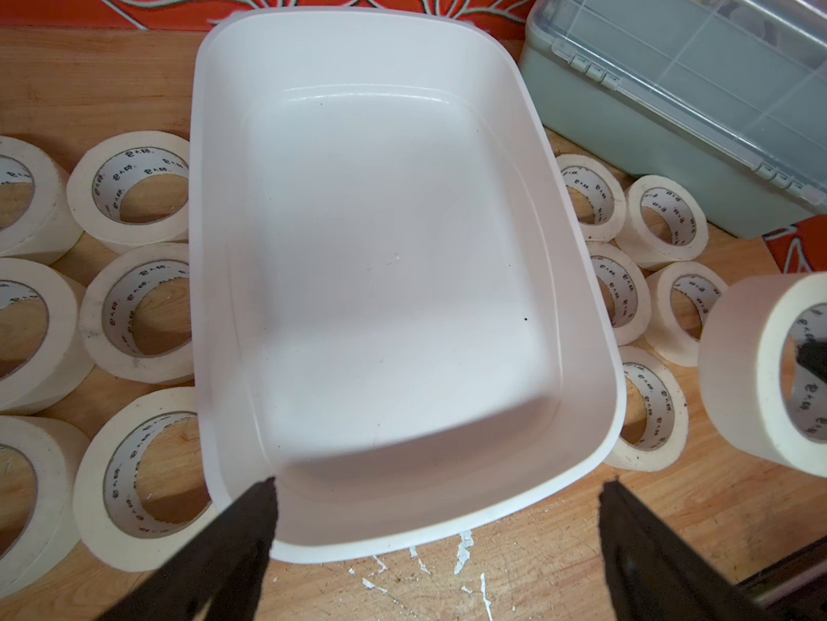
How far off are the gripper fingertips from the art tape at pixel x=40, y=227, in inches? Tell me briefly.
Answer: Around 15.8 inches, I'd say.
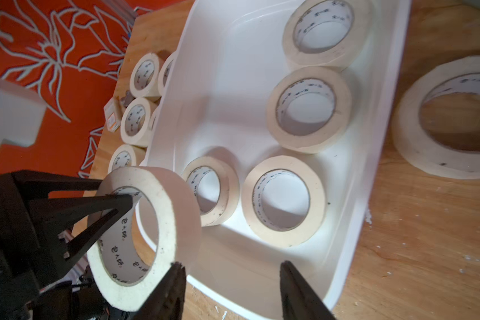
How far off are the gripper fingertips from the art tape roll at pixel x=127, y=279, in inches? Tell me briefly.
Answer: Around 5.2 inches, I'd say.
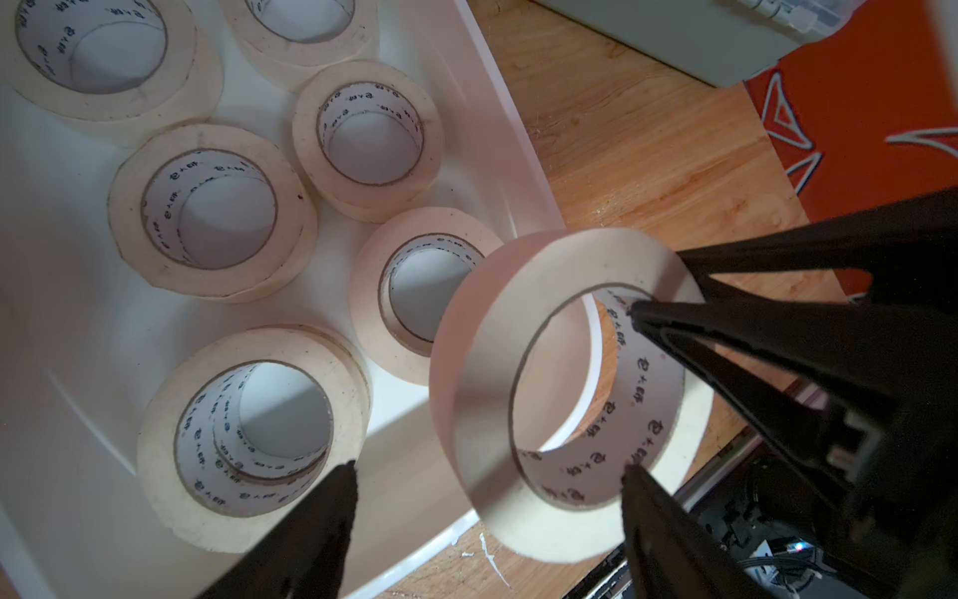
How far off are the gripper fingertips from the tape roll at pixel x=360, y=94, in inches? Tell me briefly.
Answer: Around 11.1 inches, I'd say.
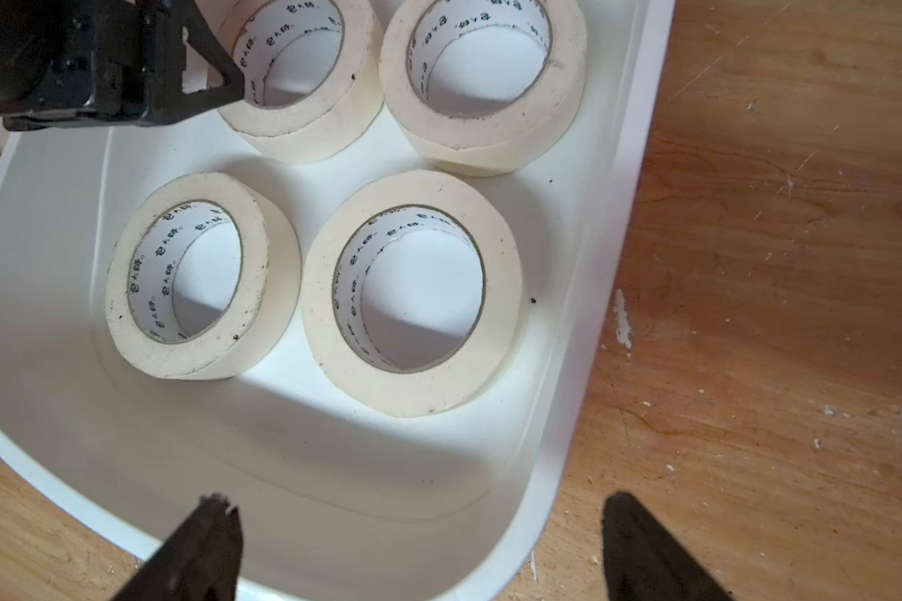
How far off are the gripper fingertips from the art tape roll at pixel x=198, y=203, in inches? Tell me briefly.
Answer: Around 10.2 inches, I'd say.
